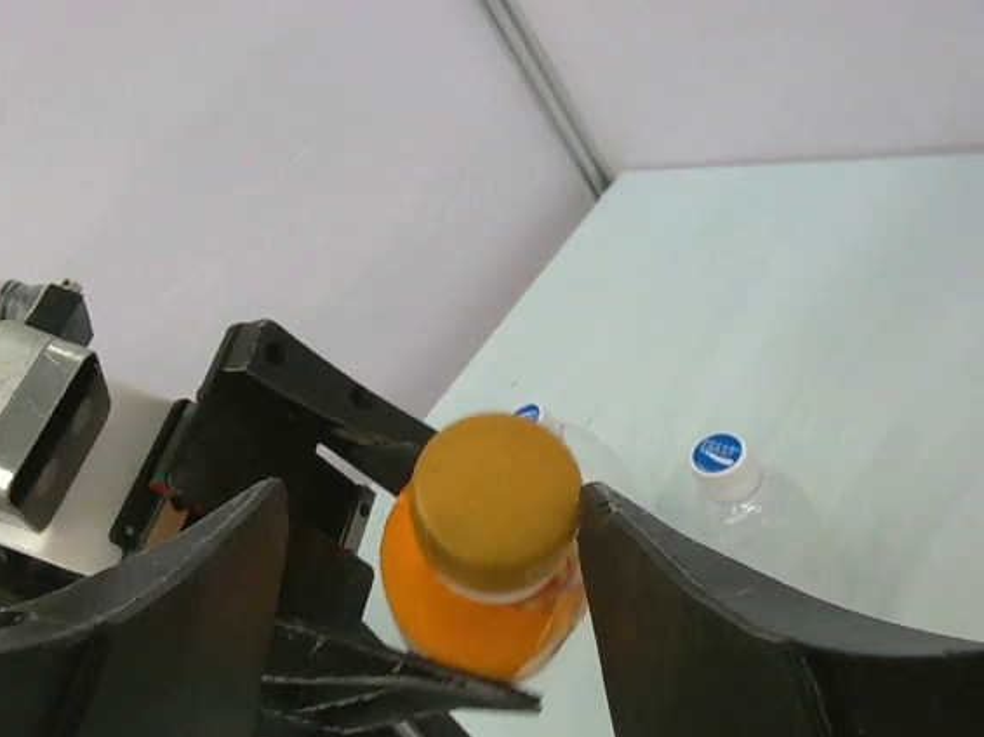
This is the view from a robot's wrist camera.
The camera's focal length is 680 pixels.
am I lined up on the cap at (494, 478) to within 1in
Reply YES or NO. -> YES
